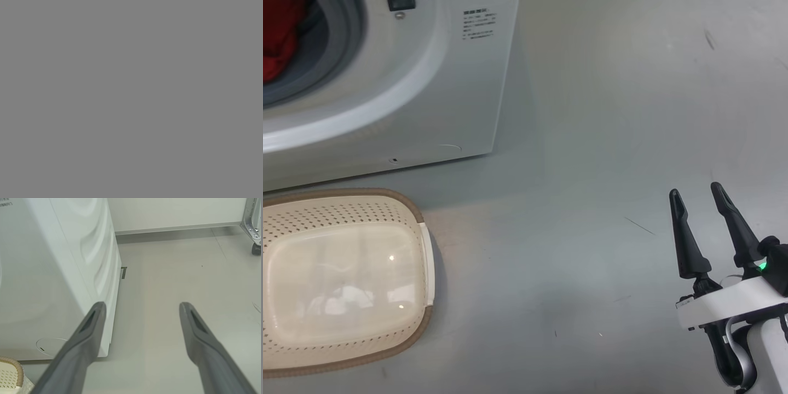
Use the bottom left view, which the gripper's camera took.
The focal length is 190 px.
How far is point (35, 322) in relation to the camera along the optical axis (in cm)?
38.1

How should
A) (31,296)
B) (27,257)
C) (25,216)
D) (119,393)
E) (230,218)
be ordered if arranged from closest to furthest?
(25,216), (27,257), (31,296), (119,393), (230,218)

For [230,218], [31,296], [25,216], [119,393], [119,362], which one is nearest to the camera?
[25,216]

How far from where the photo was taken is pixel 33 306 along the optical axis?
13.63 inches

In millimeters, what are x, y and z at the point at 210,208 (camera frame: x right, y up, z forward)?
(341, 372, 769)

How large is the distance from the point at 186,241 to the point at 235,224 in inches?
8.93

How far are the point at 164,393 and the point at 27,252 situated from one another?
1.305 ft

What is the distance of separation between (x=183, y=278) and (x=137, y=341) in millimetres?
313

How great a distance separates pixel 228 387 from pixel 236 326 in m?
0.545

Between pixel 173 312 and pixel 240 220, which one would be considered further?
pixel 240 220

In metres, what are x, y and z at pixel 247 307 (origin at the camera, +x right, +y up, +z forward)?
(0.360, -0.035, 0.567)

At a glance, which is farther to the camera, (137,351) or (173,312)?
(173,312)

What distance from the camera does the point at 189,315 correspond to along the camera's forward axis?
0.300 feet

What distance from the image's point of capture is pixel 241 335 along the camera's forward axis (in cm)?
50.5

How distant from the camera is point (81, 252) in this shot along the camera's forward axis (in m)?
0.361

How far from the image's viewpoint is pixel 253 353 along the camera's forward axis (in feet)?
1.525

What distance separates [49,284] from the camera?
1.000 ft

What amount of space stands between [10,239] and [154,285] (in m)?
0.515

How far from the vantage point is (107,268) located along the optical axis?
0.549m

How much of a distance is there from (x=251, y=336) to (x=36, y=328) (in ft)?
1.758

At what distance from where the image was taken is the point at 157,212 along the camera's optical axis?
31.51 inches

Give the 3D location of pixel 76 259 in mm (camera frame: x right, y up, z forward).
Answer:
(-96, 65, 337)

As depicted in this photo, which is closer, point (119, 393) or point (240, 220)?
point (119, 393)
